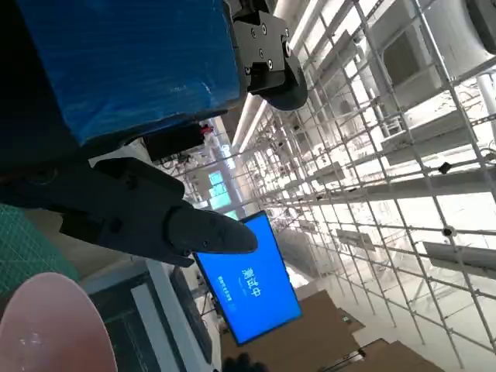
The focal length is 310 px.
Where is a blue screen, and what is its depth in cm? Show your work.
Pixel: (252, 283)
Opposite edges: (211, 295), (284, 263)
Span in pixels = √((284 - 211)² + (295 - 263)²) = 80 px
Real span ≈ 33.3 cm
Distance = focal length × real span / span in pixels = 310 × 33.3 / 80 = 129.0 cm
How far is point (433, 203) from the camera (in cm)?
309.5
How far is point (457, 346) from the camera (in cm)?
330.4
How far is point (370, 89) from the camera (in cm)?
335.1
